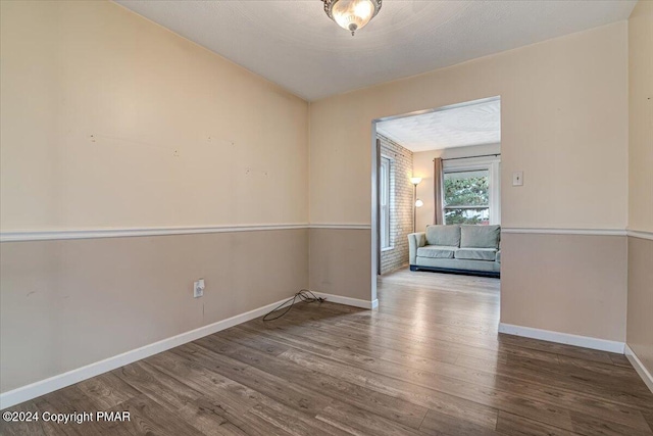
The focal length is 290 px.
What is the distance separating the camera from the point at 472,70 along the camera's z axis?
8.73ft

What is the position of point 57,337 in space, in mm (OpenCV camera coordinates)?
(-1579, 701, 1710)

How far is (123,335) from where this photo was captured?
1.99 meters

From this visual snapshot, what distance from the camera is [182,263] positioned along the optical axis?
7.63 ft

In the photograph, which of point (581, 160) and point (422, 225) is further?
point (422, 225)

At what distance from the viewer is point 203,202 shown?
248 cm

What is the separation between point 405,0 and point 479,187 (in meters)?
4.99

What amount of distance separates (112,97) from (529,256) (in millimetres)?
3368

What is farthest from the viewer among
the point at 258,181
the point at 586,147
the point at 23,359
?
the point at 258,181

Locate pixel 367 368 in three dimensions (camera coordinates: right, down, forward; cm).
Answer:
(27, 100, 193)

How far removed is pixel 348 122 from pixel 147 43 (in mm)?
2008

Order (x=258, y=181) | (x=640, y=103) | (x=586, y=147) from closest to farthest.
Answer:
(x=640, y=103) → (x=586, y=147) → (x=258, y=181)

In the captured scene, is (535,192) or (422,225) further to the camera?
(422,225)

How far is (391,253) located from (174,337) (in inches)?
162

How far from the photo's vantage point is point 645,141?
1.82 meters

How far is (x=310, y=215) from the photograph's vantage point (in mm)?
3672

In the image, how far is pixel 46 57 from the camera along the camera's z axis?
1677 millimetres

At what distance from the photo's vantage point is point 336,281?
3.46 m

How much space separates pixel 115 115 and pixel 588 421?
3.23m

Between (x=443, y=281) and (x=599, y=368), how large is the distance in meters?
2.67

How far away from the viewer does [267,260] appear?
3.09 m

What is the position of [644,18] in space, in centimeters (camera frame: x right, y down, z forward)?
(201, -126, 184)

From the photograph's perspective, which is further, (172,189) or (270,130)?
(270,130)
